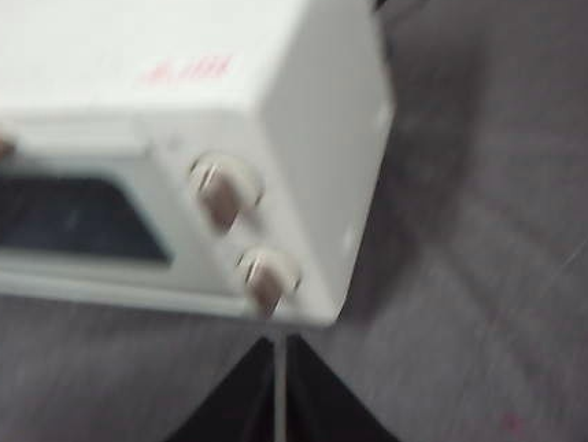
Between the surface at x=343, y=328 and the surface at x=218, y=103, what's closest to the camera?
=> the surface at x=218, y=103
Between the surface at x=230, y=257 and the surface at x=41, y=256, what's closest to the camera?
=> the surface at x=230, y=257
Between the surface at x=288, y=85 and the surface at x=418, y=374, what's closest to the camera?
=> the surface at x=288, y=85
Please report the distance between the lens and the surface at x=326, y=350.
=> 40.2 cm
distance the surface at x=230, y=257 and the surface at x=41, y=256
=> 16.8 cm
